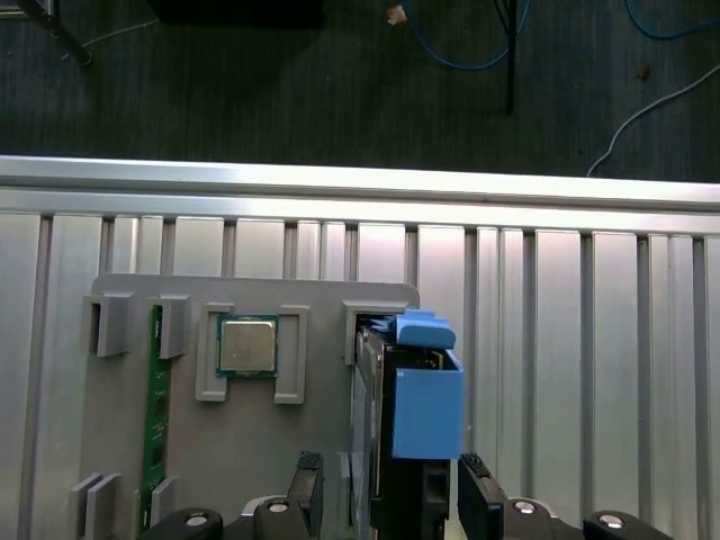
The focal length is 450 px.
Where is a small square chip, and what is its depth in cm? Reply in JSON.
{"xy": [245, 336], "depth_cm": 26.5}
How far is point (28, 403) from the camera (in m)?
0.275
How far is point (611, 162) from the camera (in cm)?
114.7
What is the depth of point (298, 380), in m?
0.269
